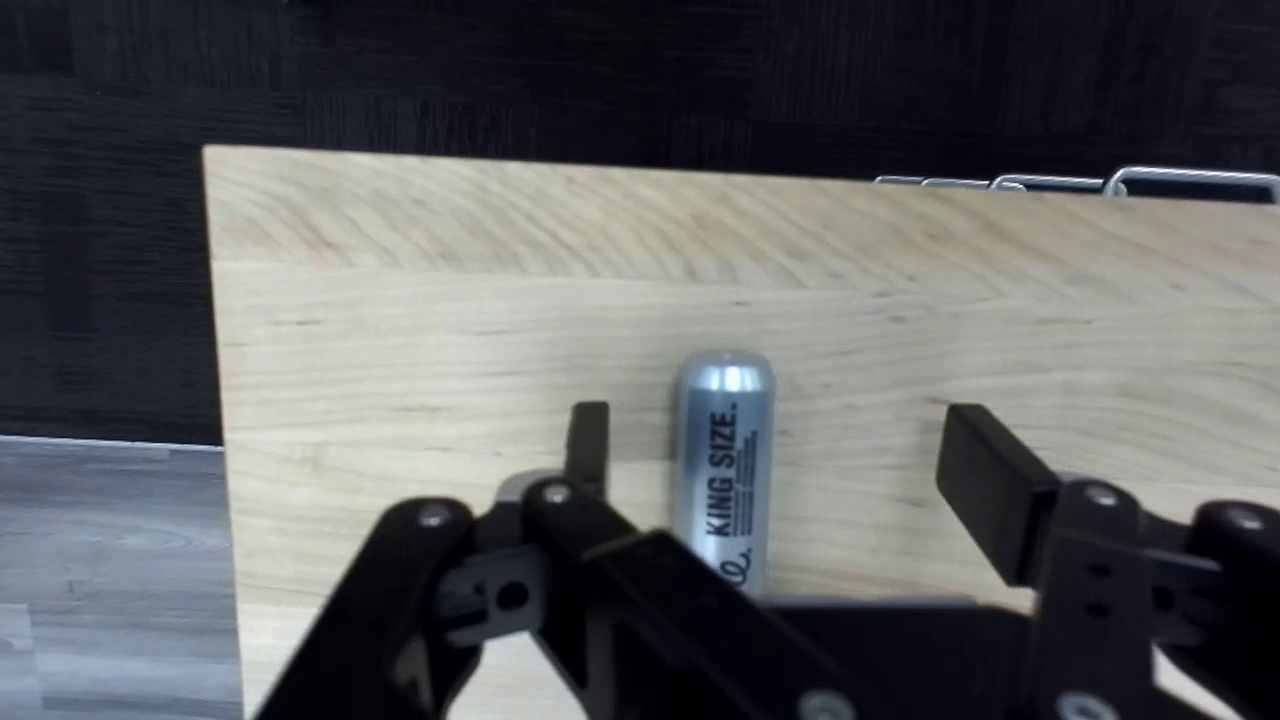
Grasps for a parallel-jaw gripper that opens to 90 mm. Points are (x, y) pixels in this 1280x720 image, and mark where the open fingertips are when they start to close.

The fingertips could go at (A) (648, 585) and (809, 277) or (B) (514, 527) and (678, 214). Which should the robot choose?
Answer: A

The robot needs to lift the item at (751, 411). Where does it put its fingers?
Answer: [[628, 461], [810, 461]]

